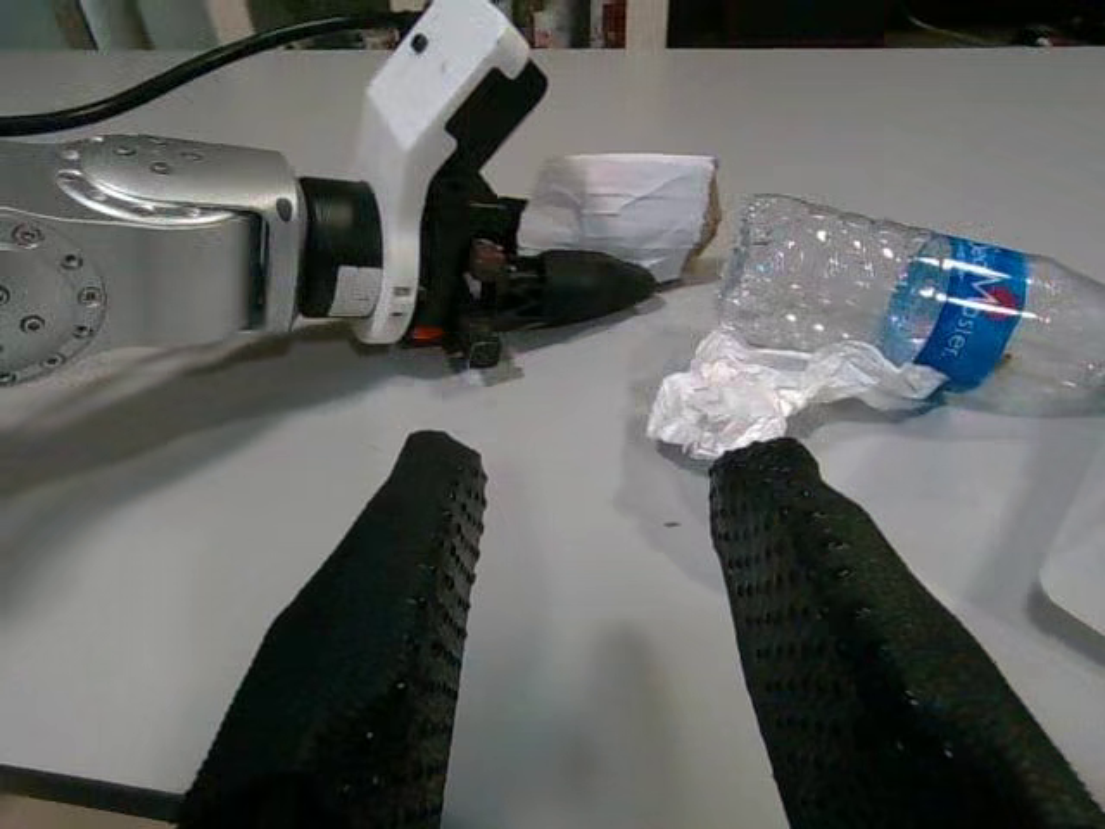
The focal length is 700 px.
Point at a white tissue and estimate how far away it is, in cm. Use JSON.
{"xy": [631, 206], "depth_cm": 26.1}
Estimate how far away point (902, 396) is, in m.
0.222
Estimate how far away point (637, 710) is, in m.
0.151
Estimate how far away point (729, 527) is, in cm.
9.6
